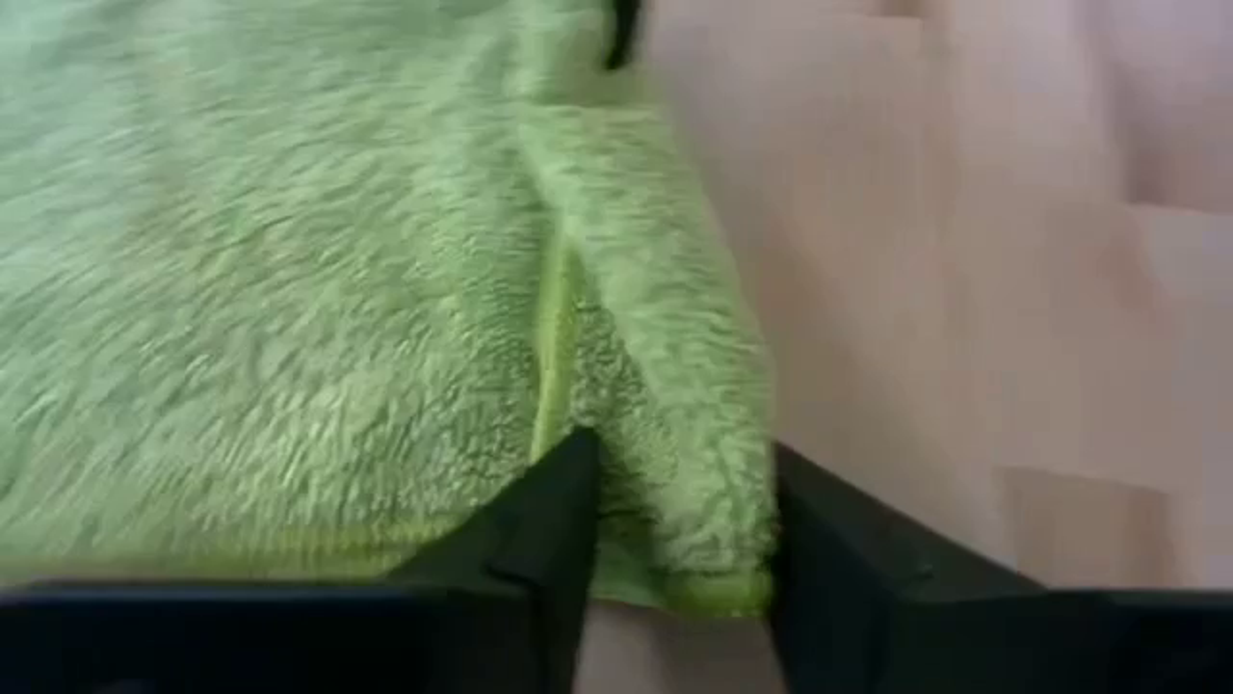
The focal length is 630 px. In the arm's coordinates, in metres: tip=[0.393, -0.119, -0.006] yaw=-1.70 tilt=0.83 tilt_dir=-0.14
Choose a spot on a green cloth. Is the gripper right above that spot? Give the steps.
Green cloth: at (367, 266)
Going straight down, the gripper lands at: (679, 461)
Error right in the picture ≈ -0.064 m
Error up in the picture ≈ 0.043 m
Picture right, in the arm's axes = (cos(yaw), sin(yaw)) = (cos(-1.70), sin(-1.70)) = (-0.129, -0.992)
Picture up, in the arm's axes = (-sin(yaw), cos(yaw)) = (0.992, -0.129)
Move = error right · picture right + error up · picture up = -0.064 · (-0.129, -0.992) + 0.043 · (0.992, -0.129) = (0.051, 0.058) m
New position = tip + move = (0.393, -0.119) + (0.051, 0.058) = (0.444, -0.061) m
Length of the move = √(0.051² + 0.058²) = 0.077 m
Lined up (within 0.02 m)? 0.077 ≥ 0.02, so no
